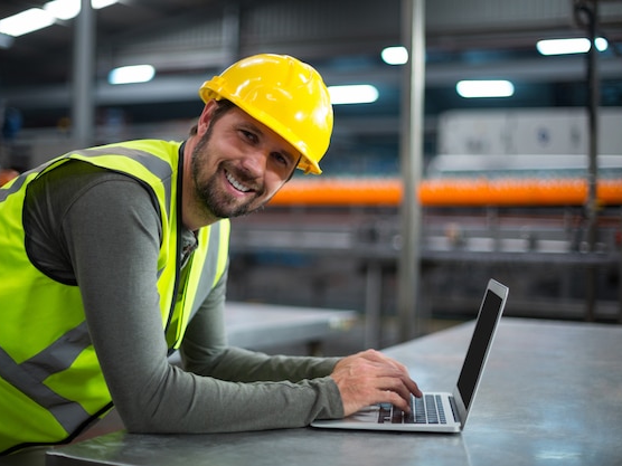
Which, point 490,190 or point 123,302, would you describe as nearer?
point 123,302

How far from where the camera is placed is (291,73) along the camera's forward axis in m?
1.29

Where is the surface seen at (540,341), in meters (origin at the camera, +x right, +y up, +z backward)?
(0.67, -0.31, -2.12)

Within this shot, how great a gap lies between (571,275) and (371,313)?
8.29 ft

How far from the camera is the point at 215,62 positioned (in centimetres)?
1069

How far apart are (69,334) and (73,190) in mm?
255

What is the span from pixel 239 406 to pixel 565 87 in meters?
9.96

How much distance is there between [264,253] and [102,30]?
5.57 m

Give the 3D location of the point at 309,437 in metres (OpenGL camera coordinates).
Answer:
(0.00, -0.29, -1.03)

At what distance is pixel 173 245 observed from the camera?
1236mm

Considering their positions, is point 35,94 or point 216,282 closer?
point 216,282

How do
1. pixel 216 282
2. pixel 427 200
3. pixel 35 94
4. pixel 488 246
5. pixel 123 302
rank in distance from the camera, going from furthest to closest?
1. pixel 35 94
2. pixel 427 200
3. pixel 488 246
4. pixel 216 282
5. pixel 123 302

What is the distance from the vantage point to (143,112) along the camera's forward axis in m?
15.4

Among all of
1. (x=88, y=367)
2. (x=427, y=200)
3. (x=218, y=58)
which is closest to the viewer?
(x=88, y=367)

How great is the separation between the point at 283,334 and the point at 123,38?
9.46m

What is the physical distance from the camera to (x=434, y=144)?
462 inches

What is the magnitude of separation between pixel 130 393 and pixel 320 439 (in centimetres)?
28

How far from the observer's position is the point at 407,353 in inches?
72.5

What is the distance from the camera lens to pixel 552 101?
11.7m

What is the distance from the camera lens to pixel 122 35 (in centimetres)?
1137

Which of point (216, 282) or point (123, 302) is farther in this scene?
point (216, 282)

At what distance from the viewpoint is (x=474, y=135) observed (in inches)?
256

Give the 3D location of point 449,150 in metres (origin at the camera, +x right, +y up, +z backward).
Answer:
(1.27, 0.76, -6.73)
